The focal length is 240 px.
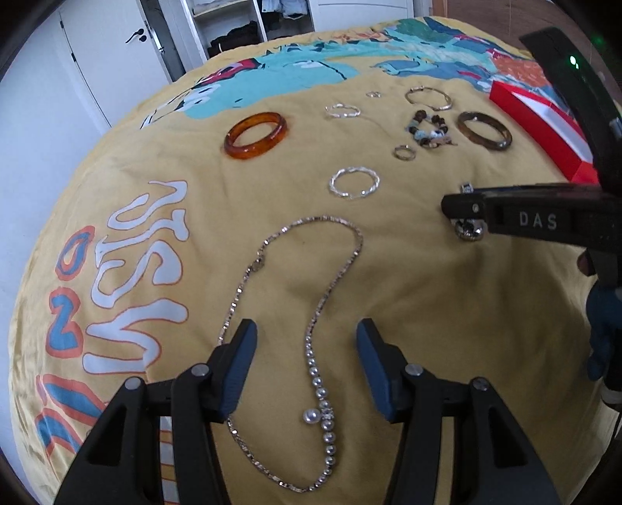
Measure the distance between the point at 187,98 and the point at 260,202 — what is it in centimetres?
45.8

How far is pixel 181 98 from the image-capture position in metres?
0.420

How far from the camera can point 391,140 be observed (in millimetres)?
195

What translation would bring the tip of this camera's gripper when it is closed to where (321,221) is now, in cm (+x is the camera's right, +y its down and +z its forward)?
(0.9, -6.1, 2.6)

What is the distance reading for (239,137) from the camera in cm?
23.9

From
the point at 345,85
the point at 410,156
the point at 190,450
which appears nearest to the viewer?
the point at 190,450

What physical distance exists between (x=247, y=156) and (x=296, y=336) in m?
0.183

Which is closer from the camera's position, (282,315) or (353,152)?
(282,315)

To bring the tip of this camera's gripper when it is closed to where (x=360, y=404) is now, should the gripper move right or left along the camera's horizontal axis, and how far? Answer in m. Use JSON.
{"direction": "right", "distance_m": 0.025}

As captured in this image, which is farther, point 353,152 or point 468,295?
point 353,152

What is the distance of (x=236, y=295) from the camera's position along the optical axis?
0.133 meters

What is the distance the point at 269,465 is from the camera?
0.082 m

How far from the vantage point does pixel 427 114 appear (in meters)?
0.216

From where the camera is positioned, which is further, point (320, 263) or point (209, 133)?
point (209, 133)

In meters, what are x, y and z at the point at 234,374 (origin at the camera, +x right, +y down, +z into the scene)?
(-0.028, 0.043, 0.080)

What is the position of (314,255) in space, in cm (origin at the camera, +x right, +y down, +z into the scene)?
(0.4, -0.4, 14.1)

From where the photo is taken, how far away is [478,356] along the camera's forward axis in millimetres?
93

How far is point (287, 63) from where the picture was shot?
410mm

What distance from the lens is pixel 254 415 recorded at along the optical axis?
96mm

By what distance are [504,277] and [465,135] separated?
0.583ft

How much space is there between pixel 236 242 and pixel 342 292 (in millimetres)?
78

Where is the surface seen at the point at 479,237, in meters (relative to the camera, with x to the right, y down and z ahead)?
(0.114, -0.016, 0.129)

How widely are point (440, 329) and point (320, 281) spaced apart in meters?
0.071

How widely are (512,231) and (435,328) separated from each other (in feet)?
0.201

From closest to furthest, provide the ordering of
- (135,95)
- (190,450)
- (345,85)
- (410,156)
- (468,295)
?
(190,450)
(468,295)
(410,156)
(345,85)
(135,95)

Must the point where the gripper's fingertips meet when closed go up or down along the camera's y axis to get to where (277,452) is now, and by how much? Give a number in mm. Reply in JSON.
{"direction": "down", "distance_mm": 55}

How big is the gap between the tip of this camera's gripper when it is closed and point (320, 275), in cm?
2.8
